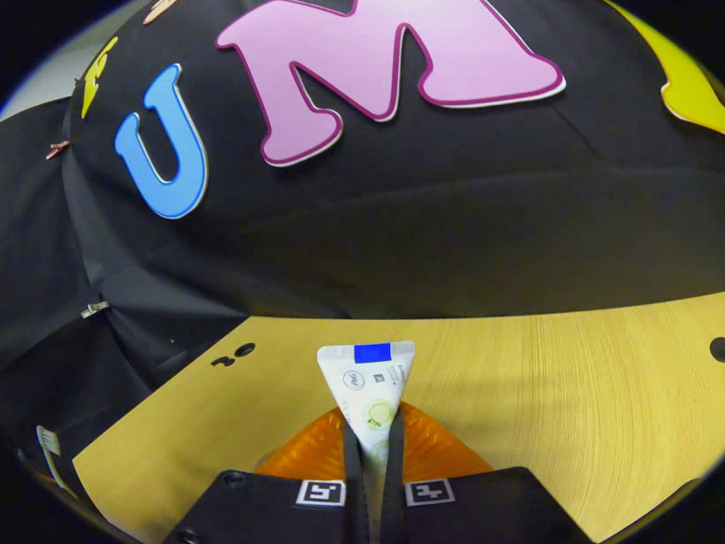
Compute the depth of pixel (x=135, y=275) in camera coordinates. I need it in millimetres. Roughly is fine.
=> 709
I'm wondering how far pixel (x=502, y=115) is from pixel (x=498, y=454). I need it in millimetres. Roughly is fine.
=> 392
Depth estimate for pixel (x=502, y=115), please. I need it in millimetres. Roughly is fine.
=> 228
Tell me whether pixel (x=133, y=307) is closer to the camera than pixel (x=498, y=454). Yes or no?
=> no
